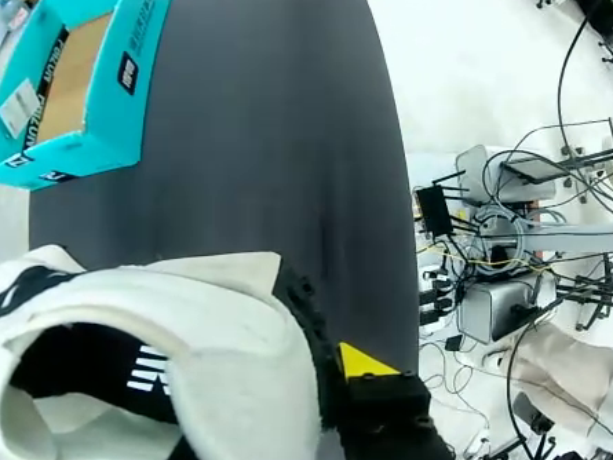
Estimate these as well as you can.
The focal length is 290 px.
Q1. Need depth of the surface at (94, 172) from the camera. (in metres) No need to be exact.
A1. 0.38

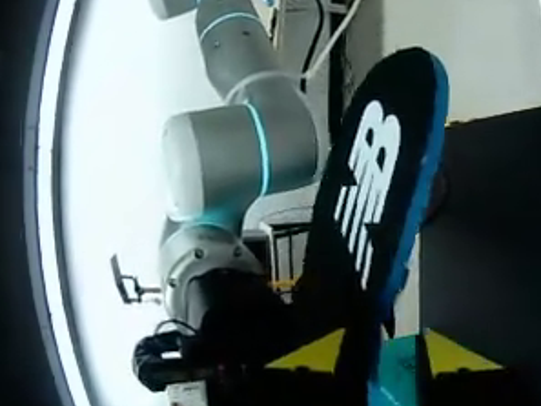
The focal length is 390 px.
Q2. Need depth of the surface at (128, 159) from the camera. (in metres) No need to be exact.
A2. 2.94

